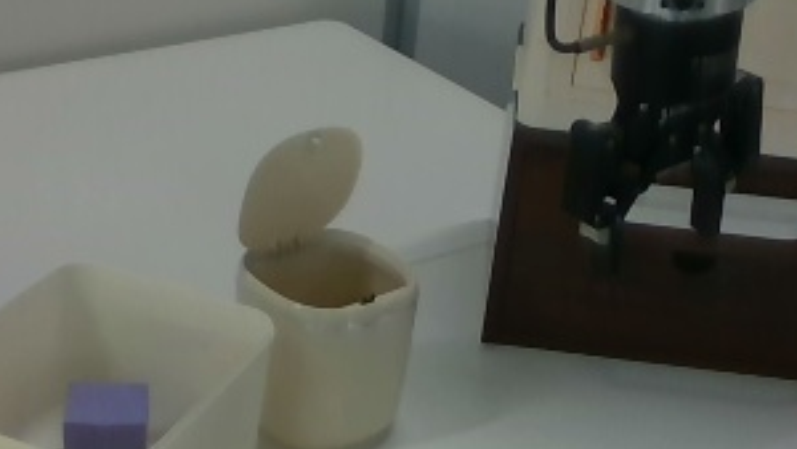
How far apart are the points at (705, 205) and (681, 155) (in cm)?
6.6
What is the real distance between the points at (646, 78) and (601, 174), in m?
0.06
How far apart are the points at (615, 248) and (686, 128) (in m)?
0.08
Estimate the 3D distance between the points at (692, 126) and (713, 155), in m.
0.03
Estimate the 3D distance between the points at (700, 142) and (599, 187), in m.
0.08
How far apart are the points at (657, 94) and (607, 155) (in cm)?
4.5
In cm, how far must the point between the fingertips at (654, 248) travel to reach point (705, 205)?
4.6
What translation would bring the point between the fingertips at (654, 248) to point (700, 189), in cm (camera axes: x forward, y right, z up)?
1.0, 3.1, 3.9
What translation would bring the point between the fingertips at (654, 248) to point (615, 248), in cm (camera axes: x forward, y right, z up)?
-4.2, -3.2, -0.4
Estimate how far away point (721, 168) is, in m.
1.02
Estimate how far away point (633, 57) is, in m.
0.94
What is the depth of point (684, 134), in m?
0.99
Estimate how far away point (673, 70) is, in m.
0.93
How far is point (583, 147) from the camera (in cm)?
95.7
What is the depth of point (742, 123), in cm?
102.1
